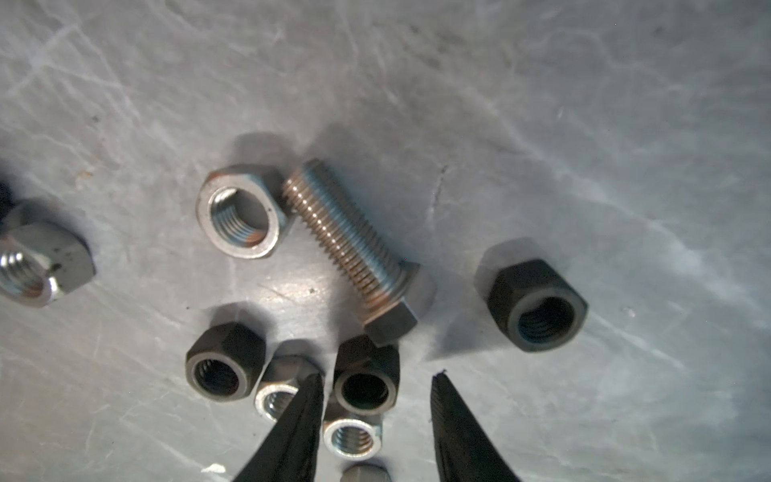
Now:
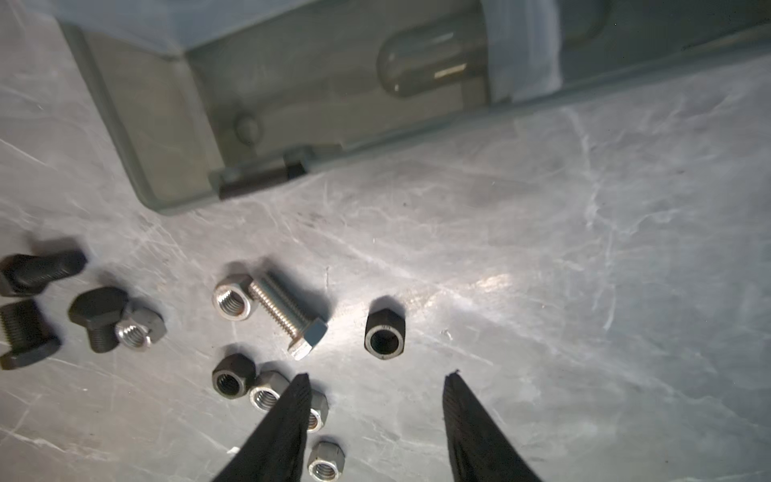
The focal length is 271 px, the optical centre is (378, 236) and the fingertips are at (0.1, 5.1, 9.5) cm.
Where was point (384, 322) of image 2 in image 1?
[555, 286]
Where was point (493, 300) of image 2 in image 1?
[740, 259]
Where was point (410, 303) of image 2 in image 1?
[586, 253]
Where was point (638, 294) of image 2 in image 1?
out of view
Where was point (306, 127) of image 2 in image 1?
out of view
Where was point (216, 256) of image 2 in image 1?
[207, 119]
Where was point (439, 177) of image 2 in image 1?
out of view
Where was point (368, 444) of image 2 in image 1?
[431, 470]
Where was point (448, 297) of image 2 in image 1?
[660, 248]
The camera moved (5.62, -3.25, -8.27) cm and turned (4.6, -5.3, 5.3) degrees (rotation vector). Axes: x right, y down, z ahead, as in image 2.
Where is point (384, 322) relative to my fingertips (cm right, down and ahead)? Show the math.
Same point in image 1: (555, 286)
Lens distortion: small
Without the rotation = (555, 286) rotated by (-4.6, 5.3, -5.3) degrees = (602, 294)
Parallax in x = 602 - 384 = 218 px
Pixels from centre = 602 - 378 = 224 px
Depth = (focal length * move right - pixels from centre * move ahead) / parallax = (271 * 5.62 - 224 * (-8.27)) / 218 = (1523.02 - (-1852.48)) / 218 = 3375.5 / 218 = 15.5 cm
Right of the camera ~ 0.3 cm
Down from the camera ~ 4.6 cm
From the fingertips = (right, down, depth) - fingertips = (0.3, 4.6, 15.5) - (0.1, 5.1, 9.5) = (0.2, -0.5, 6.0) cm
Between the fingers? no
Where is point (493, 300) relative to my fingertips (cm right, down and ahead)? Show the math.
Same point in image 1: (740, 259)
Lens distortion: small
Without the rotation = (740, 259) rotated by (-4.6, 5.3, -5.3) degrees = (824, 246)
Parallax in x = 824 - 493 = 331 px
Pixels from centre = 824 - 378 = 446 px
Depth = (focal length * move right - pixels from centre * move ahead) / parallax = (271 * 5.62 - 446 * (-8.27)) / 331 = (1523.02 - (-3688.42)) / 331 = 5211.44 / 331 = 15.7 cm
Right of the camera ~ 6.7 cm
Down from the camera ~ 3.5 cm
From the fingertips = (right, down, depth) - fingertips = (6.7, 3.5, 15.7) - (0.1, 5.1, 9.5) = (6.6, -1.6, 6.2) cm
Between the fingers? no
